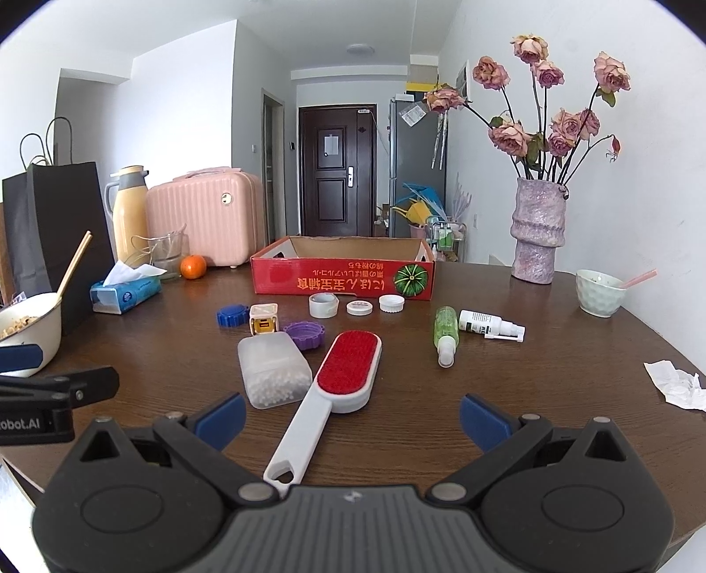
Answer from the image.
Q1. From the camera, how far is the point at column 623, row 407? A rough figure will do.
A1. 27cm.

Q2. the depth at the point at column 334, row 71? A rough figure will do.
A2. 370cm.

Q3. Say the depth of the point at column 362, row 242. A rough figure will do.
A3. 76cm.

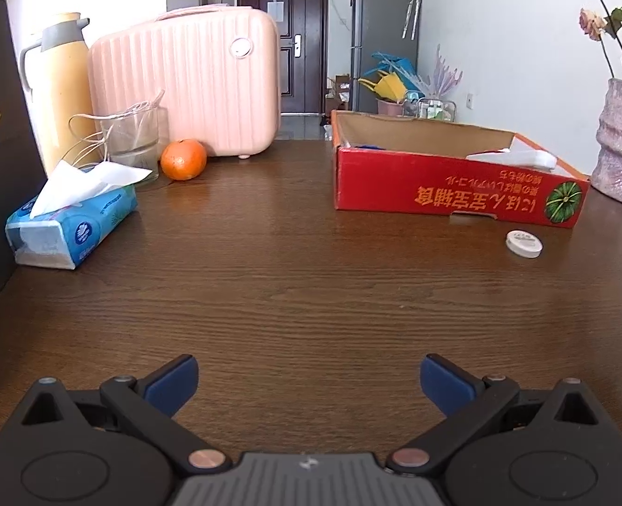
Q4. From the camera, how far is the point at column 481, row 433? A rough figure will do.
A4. 7cm.

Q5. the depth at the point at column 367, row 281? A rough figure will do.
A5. 27cm.

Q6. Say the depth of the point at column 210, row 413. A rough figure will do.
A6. 17cm.

